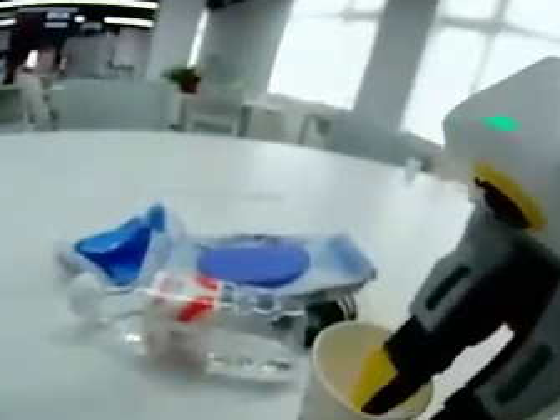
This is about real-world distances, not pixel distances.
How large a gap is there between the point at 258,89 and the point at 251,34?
108.2 cm

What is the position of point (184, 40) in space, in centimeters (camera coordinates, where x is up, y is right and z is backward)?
(279.2, -150.3, -515.0)

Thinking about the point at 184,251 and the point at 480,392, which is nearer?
the point at 480,392

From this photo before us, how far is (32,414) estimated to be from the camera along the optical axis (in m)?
0.154

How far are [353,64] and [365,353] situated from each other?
143.65 inches

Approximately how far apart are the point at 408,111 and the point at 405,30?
819 millimetres

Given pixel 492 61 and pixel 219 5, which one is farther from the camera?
pixel 219 5

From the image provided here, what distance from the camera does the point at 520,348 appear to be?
0.102 meters

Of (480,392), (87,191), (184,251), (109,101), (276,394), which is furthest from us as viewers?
(109,101)

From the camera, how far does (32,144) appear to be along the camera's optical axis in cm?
73.8

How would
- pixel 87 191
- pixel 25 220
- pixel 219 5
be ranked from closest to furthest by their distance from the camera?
1. pixel 25 220
2. pixel 87 191
3. pixel 219 5

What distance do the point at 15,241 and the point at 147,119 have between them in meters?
1.152

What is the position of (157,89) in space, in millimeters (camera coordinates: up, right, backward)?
(521, -498, -1367)

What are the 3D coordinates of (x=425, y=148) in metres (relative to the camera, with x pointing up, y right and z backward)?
(0.546, 1.165, -2.714)

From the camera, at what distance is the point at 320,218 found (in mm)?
613

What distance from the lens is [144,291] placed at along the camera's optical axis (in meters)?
0.223

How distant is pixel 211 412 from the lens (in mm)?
199

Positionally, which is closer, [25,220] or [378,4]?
[25,220]

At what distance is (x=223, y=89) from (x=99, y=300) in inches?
129.00

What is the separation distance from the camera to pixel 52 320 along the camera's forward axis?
0.238m

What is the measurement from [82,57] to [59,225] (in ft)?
8.040

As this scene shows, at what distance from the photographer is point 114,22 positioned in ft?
15.452

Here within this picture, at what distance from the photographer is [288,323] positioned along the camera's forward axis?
247 millimetres
